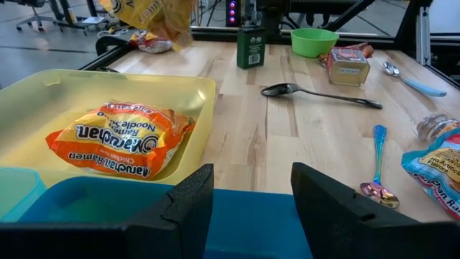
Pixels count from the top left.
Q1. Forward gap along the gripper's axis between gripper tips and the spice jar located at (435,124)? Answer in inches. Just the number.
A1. 7.3

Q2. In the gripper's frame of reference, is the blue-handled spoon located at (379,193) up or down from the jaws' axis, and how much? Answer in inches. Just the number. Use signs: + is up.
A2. -3.3

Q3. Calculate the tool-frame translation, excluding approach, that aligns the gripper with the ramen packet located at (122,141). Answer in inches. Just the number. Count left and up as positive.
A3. [4.9, -1.4]

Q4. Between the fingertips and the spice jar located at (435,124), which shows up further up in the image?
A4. the spice jar located at (435,124)

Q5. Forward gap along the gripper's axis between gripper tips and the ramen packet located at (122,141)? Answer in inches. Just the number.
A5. 4.9

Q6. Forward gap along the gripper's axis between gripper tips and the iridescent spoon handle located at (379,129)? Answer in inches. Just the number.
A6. 8.7

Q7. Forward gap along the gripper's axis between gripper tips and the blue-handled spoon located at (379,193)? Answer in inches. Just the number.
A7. 4.1

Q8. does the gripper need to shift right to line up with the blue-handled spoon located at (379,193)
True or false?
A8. true

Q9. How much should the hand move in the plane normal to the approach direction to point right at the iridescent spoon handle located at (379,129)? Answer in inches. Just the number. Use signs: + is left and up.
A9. [-8.0, -2.2]

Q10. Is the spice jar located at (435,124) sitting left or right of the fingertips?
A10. right

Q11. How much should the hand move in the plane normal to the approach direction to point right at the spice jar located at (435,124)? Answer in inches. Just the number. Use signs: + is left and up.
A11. [-9.9, -1.5]

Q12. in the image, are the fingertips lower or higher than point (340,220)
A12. higher

